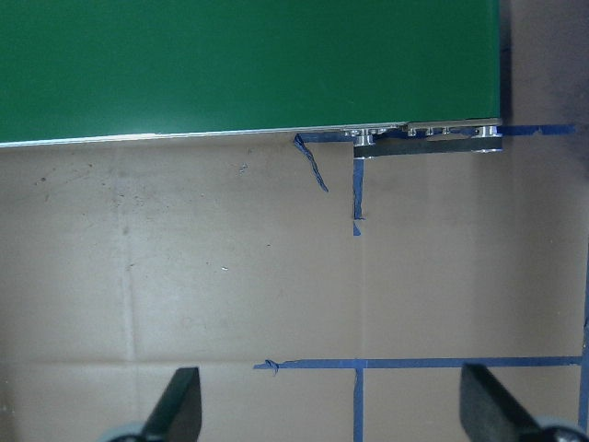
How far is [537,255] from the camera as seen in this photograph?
439mm

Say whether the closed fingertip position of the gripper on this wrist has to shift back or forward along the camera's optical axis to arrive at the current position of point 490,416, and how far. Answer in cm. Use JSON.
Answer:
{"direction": "back", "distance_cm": 3.7}

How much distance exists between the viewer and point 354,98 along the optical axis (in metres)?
0.360

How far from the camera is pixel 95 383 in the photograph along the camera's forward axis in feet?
1.552

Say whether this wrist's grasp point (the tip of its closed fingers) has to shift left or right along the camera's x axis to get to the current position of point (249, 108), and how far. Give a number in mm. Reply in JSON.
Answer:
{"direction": "left", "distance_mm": 54}

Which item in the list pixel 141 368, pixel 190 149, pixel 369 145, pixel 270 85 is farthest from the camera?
pixel 141 368

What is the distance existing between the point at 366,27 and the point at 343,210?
0.175 m

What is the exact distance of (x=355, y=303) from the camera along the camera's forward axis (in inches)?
17.80

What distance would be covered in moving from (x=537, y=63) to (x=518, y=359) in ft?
0.999

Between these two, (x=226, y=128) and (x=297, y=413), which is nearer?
(x=226, y=128)

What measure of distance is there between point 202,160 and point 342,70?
17.3 centimetres

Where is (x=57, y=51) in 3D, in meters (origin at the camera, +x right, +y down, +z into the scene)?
(-0.211, -0.145, 0.368)

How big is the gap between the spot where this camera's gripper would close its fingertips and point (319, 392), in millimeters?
332

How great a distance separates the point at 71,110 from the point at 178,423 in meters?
0.339

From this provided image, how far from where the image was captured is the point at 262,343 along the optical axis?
1.511ft

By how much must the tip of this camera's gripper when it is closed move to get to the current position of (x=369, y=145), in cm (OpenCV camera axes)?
(5.3, -12.6, 22.9)

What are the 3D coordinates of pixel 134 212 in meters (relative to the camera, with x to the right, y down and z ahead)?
(-0.175, -0.006, 0.450)

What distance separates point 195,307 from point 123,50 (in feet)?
0.857

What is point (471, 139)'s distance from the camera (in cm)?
36.0

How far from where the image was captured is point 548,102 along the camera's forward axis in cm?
42.1

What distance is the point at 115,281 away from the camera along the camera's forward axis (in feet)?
1.506

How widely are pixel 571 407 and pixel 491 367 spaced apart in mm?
98

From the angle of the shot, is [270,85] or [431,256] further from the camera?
[431,256]

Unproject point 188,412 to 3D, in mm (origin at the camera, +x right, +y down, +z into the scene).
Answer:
(-34, 59, 129)

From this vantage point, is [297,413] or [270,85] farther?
[297,413]

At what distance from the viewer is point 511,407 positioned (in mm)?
115

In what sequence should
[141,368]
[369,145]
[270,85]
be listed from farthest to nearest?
[141,368]
[369,145]
[270,85]
